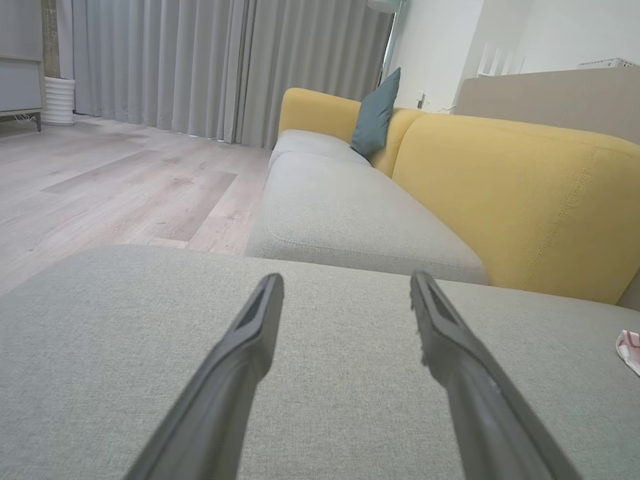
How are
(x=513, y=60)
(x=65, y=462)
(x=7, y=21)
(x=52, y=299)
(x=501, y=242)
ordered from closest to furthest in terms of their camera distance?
(x=65, y=462) → (x=52, y=299) → (x=501, y=242) → (x=513, y=60) → (x=7, y=21)

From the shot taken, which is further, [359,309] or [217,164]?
[217,164]

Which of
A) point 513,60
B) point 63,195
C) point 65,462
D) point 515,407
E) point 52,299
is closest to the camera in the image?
point 515,407

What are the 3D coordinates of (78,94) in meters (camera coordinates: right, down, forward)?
(-2.424, -1.465, 3.421)

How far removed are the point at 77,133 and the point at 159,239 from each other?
81.81 inches

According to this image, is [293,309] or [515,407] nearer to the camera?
[515,407]

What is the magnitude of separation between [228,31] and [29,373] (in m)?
3.77

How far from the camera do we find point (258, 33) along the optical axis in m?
3.33

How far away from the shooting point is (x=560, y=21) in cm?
143.6

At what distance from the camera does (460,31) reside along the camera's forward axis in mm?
1856

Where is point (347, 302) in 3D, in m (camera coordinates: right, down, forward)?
(0.035, 0.078, 0.406)

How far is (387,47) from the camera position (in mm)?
3410

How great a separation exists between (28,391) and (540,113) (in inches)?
58.49

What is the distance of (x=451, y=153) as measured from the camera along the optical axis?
1.12 meters

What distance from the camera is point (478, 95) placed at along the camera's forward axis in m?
1.59

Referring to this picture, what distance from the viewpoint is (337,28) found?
3.35 metres

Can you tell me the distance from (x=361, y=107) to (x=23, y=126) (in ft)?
8.33

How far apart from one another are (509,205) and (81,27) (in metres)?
4.13

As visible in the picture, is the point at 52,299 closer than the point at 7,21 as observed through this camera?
Yes

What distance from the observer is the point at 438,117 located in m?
1.40

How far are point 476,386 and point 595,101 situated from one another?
125.7cm

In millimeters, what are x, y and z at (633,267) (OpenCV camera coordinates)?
(732, 61, 686)

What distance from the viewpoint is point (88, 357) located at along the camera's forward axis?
27.4cm
